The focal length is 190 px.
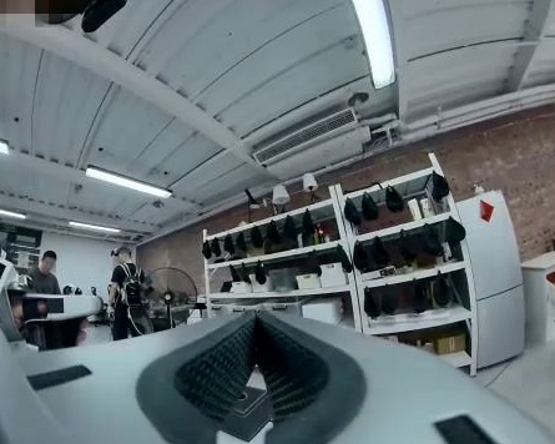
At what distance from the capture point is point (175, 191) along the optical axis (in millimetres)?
3419

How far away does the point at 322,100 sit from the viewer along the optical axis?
5.996ft

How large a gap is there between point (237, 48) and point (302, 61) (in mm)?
604

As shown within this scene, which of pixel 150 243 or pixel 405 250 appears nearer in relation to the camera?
pixel 405 250

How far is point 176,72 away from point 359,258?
2405mm

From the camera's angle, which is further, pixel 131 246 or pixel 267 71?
pixel 131 246

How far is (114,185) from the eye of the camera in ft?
8.89

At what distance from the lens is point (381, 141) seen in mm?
2288

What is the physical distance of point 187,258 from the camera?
4.22m

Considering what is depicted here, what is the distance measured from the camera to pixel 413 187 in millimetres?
1838

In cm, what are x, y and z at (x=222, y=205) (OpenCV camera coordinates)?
(-112.8, -35.1, 376.6)

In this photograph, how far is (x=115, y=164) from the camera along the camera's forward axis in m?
2.22

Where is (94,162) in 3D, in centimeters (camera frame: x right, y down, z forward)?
(-274.7, -91.4, 202.4)

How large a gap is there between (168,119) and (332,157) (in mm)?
2118

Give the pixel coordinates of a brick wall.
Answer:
(529, 152)

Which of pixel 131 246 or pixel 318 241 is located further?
pixel 131 246

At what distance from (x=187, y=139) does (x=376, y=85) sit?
2180 millimetres

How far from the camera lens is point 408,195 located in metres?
2.09
